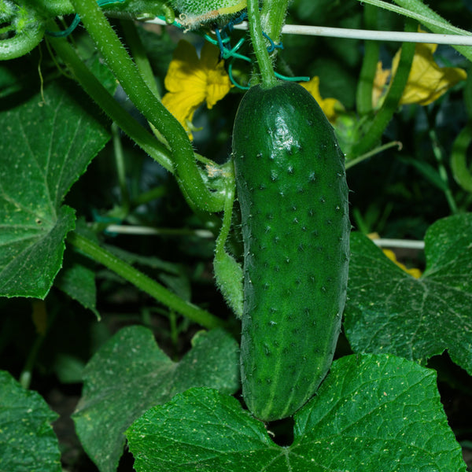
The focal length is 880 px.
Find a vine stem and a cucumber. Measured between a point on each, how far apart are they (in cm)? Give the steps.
Vine stem: at (142, 282), depth ≈ 42.7 cm
Cucumber: at (289, 245), depth ≈ 32.2 cm
Offset in the image plane ≈ 6.7 cm
Depth offset = 42.7 − 32.2 = 10.5 cm
Straight-line distance = √(offset in the image plane² + depth offset²) = √(6.7² + 10.5²) = 12.5 cm
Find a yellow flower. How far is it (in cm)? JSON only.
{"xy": [194, 82], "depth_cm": 40.2}
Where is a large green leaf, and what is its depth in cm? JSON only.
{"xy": [324, 427], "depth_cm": 34.5}
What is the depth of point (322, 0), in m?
0.492
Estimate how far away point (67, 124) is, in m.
0.426
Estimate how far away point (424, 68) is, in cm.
42.9
